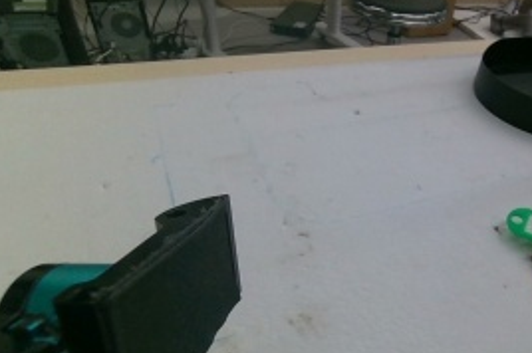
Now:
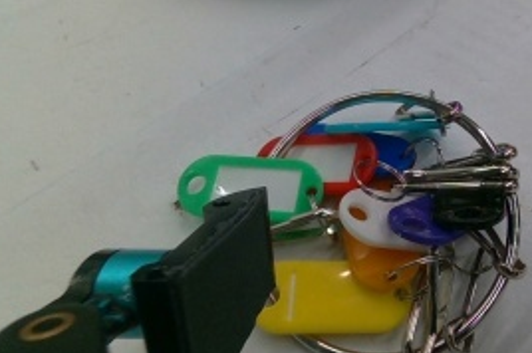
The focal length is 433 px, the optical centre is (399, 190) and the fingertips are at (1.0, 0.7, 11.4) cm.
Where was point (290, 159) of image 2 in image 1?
out of view
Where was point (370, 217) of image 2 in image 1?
out of view
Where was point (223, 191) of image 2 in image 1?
out of view
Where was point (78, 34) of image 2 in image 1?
[433, 133]
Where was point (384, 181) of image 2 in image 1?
out of view
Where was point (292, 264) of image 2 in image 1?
out of view
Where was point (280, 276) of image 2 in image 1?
out of view
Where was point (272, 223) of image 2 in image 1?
out of view
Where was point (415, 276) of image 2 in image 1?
out of view
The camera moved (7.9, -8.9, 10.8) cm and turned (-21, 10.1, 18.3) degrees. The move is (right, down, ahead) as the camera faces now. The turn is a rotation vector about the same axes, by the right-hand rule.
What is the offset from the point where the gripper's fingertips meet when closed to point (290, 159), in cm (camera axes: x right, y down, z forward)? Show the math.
In image 1: out of view, so can't triangulate
Estimated depth ≈ 14.0 cm
Right of the camera = (x - centre x) × depth / focal length = (290 - 399) × 14.0 / 433 = -3.5 cm
Down from the camera = (y - centre y) × depth / focal length = (159 - 190) × 14.0 / 433 = -1.0 cm
Offset = (right, down, depth) - fingertips = (-3.5, -1.0, 14.0) - (1.0, 0.7, 11.4) = (-4.5, -1.7, 2.6) cm
If I closed now, would that point be between the fingertips? no
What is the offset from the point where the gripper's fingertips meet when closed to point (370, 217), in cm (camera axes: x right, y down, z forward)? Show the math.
In image 1: out of view, so can't triangulate
Estimated depth ≈ 12.7 cm
Right of the camera = (x - centre x) × depth / focal length = (370 - 399) × 12.7 / 433 = -0.9 cm
Down from the camera = (y - centre y) × depth / focal length = (217 - 190) × 12.7 / 433 = 0.8 cm
Offset = (right, down, depth) - fingertips = (-0.9, 0.8, 12.7) - (1.0, 0.7, 11.4) = (-1.9, 0.1, 1.3) cm
If I closed now, would that point be between the fingertips? maybe
